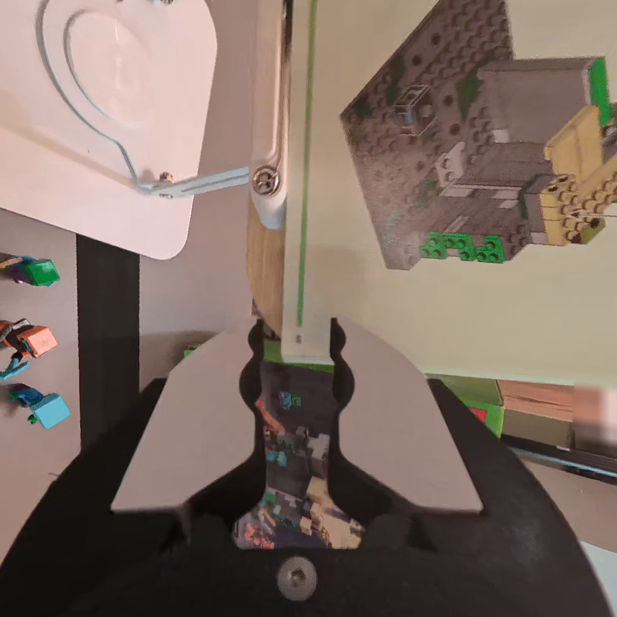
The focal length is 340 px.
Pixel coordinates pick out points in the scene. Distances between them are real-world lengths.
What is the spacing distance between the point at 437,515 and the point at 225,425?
0.157 feet

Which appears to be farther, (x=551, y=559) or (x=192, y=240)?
(x=192, y=240)

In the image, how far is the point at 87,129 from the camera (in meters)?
0.23

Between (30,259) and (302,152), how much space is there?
164 mm

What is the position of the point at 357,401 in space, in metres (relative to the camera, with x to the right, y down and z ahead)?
(0.012, 0.024, 0.085)

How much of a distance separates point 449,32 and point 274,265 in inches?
4.21

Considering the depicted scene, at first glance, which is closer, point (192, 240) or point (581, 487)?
point (192, 240)

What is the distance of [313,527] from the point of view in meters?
0.27

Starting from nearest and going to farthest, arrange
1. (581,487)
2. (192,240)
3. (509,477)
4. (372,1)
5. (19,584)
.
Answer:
1. (19,584)
2. (509,477)
3. (372,1)
4. (192,240)
5. (581,487)

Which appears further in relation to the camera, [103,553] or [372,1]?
[372,1]

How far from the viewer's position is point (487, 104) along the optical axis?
13.7 centimetres

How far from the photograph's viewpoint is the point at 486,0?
0.438 ft

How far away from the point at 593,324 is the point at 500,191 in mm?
67

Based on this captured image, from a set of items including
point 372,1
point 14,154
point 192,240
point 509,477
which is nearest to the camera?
point 509,477

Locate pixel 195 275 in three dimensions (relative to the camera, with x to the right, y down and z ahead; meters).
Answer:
(-0.111, -0.030, 0.326)

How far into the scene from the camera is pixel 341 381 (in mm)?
98

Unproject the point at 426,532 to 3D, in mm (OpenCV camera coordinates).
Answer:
(21, 41, 57)

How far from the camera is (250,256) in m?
0.16

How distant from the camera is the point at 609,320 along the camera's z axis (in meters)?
0.14

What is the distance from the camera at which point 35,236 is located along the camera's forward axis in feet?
0.70

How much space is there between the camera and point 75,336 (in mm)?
235

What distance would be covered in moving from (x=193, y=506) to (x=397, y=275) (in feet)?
0.39

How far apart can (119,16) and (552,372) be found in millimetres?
342
